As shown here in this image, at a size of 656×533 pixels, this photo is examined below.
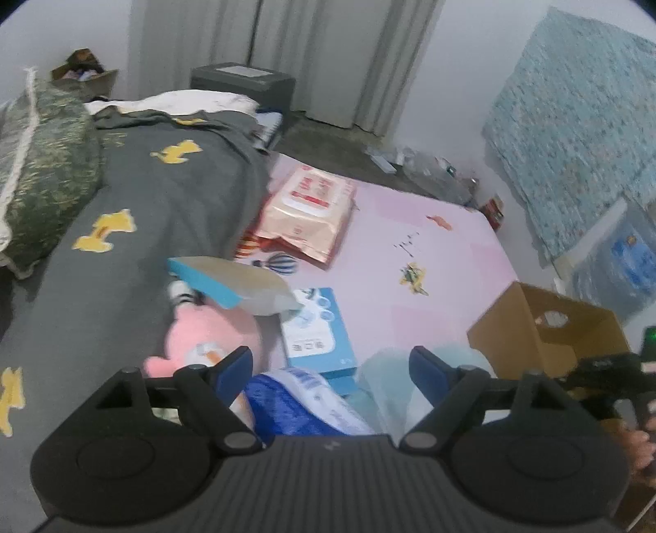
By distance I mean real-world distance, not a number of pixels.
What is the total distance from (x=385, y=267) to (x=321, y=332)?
0.177m

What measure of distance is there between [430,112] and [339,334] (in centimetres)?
192.0

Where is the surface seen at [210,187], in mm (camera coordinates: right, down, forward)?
(-160, -122, 367)

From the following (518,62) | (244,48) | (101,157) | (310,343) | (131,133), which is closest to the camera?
(310,343)

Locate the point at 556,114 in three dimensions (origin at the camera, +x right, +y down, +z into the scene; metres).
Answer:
(1.114, -0.826, 1.041)

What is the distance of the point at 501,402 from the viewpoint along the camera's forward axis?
3.37 inches

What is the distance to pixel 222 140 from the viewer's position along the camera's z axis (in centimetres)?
43.8

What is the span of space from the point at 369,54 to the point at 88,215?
209.1 cm

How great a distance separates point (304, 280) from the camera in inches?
16.05

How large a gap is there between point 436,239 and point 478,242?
11.9 centimetres

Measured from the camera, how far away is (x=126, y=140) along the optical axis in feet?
1.514

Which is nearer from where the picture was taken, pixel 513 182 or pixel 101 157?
pixel 101 157

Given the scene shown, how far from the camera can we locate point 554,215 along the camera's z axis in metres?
1.092

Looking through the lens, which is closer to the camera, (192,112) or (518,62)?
(192,112)

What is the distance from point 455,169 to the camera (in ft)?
5.642

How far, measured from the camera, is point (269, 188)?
50.1 cm

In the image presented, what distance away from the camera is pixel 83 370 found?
0.179 meters

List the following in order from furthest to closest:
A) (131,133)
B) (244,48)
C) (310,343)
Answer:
(244,48)
(131,133)
(310,343)

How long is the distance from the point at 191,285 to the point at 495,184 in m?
1.832

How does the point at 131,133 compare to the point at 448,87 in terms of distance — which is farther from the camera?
the point at 448,87

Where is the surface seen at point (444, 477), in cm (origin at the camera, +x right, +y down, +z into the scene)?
(2.2, 3.8, 4.7)

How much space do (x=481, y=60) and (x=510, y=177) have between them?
80.5cm

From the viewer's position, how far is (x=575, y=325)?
15.65 inches
